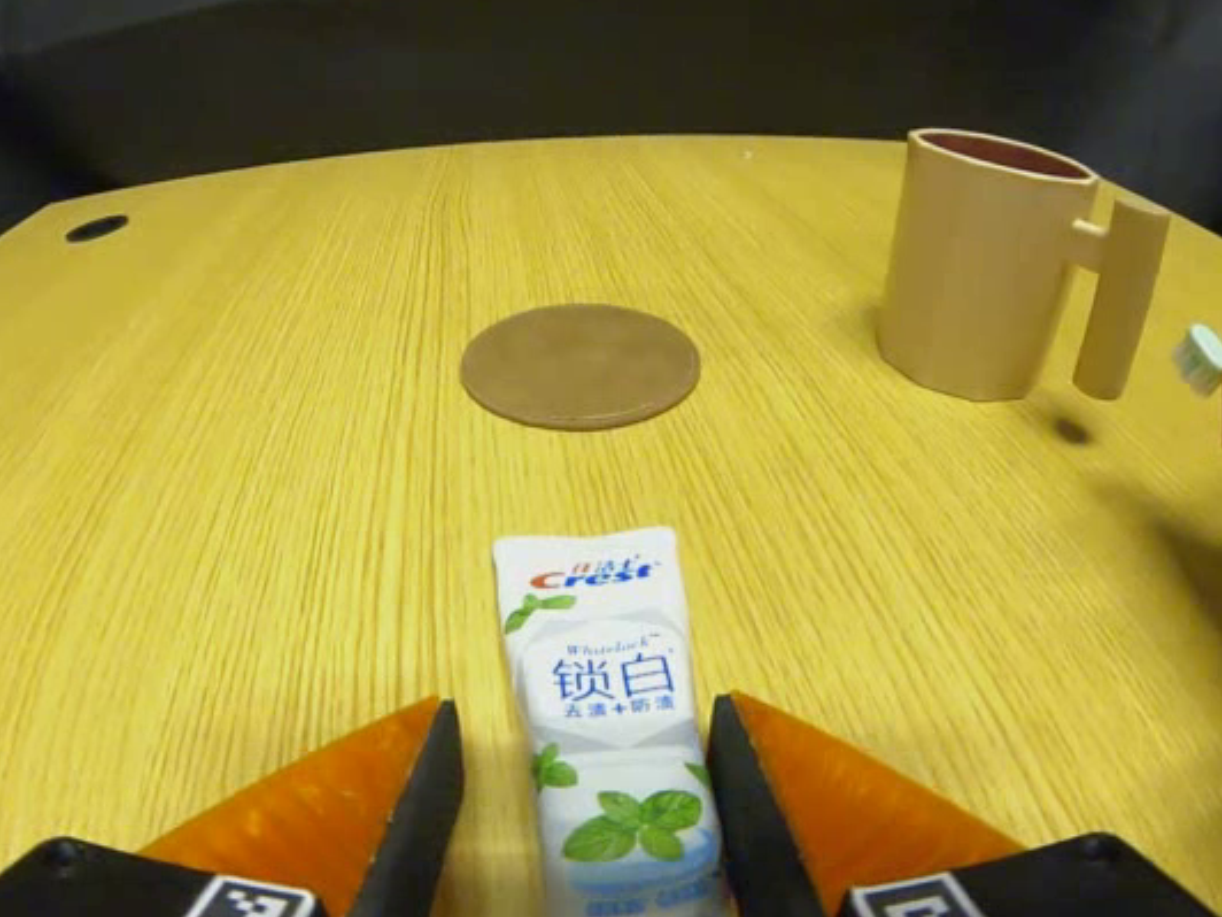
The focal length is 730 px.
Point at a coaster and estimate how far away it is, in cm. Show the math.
Pixel: (579, 364)
Endpoints: (460, 367), (701, 367)
Size in the image = 701 - 460 = 241 px
Actual size ≈ 9.4 cm
Distance from the camera = focal length · actual size / size in the image = 730 · 9.4 / 241 = 28.5 cm
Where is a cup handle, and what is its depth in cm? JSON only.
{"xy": [1119, 297], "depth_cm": 19.7}
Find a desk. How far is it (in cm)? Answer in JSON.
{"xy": [97, 541], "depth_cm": 19.8}
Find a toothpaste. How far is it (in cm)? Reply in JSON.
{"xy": [614, 784], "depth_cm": 12.6}
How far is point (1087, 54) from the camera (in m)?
0.57
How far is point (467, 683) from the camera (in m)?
0.16
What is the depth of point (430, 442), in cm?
24.5
